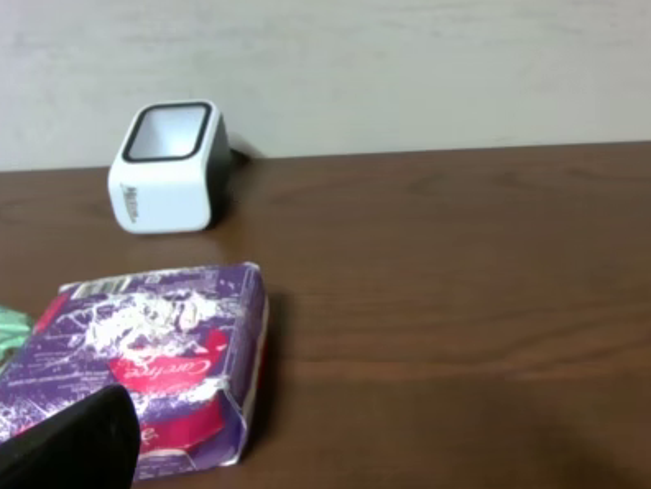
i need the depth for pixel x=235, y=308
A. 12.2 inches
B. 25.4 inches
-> A
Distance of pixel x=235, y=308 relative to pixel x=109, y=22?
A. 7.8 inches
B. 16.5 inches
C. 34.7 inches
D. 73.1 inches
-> B
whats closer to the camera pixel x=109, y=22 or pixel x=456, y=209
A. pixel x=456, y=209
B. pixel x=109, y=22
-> A
